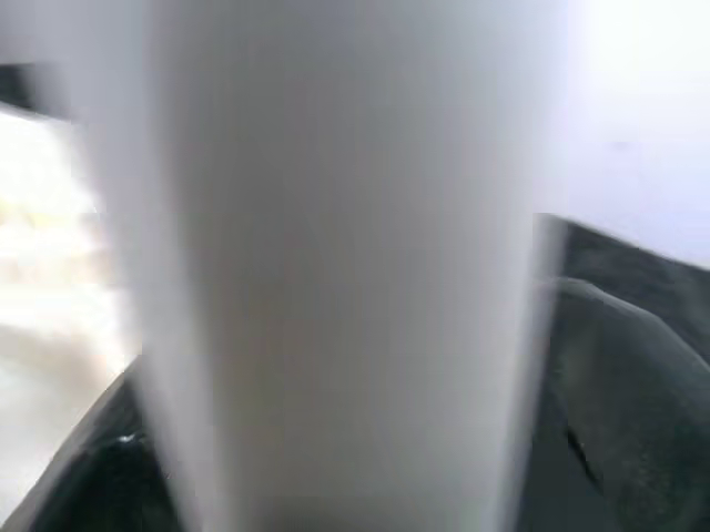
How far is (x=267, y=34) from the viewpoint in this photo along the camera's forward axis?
80mm

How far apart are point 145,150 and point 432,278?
0.180 ft

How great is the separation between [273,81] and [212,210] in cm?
2.7

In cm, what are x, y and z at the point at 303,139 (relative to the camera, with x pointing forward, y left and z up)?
(8.4, 1.0, 2.3)

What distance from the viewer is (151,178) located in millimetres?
67

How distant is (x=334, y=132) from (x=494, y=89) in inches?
1.30

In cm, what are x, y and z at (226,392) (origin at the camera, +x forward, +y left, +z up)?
(9.8, 2.9, -2.9)

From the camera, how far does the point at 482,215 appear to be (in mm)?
63

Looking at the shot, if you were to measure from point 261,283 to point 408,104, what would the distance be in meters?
0.03

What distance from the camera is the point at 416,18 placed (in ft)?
0.15

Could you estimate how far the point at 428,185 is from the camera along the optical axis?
60mm

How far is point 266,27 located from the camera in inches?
3.12

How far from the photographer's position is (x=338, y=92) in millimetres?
80

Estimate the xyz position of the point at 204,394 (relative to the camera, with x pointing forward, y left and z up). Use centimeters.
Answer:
(5.8, 2.0, -1.7)

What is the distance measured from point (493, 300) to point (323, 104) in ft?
0.15

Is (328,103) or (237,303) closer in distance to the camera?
(237,303)

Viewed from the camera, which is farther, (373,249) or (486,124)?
(373,249)

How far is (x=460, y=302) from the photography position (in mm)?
76

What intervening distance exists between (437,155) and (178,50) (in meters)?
0.04

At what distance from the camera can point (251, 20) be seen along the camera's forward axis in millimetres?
79

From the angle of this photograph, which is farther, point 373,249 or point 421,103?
point 373,249
